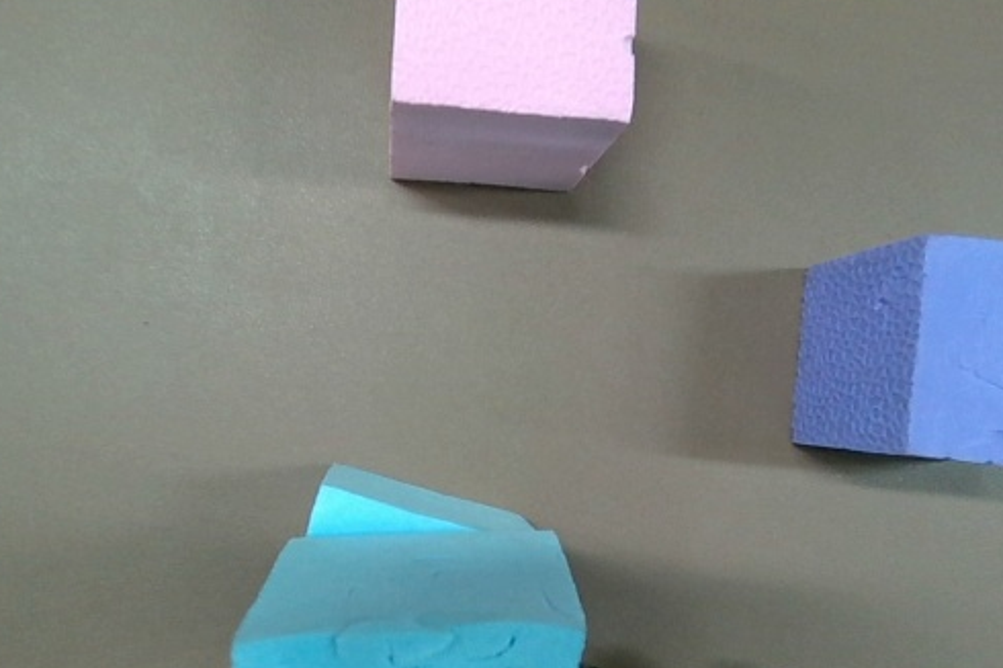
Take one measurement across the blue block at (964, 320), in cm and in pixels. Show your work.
Physical size ≈ 5.6 cm
Opposite edges: (952, 458), (972, 238)
Size in pixels = sqrt((972 - 952)^2 + (458 - 238)^2) = 221 px
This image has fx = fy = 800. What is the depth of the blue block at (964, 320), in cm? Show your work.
Depth = focal length * physical size / size in pixels = 800 * 5.6 / 221 = 20.3 cm
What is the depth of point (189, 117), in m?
0.241
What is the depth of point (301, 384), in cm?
24.5
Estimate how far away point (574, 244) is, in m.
0.253
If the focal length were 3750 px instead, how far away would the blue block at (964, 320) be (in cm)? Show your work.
Depth = focal length * physical size / size in pixels = 3750 * 5.6 / 221 = 95.0 cm
